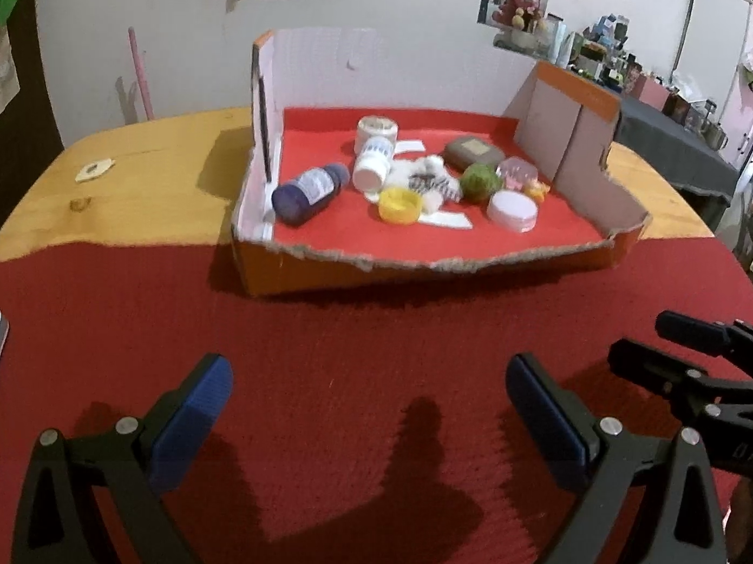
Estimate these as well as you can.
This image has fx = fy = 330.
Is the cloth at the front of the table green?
No, the cloth is red.
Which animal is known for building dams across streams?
The beaver.
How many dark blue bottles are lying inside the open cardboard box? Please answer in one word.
One
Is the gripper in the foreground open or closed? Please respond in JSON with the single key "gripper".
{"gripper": "open"}
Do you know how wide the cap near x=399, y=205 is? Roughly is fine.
3 centimetres
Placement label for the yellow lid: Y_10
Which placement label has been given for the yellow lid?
The label is Y_10.
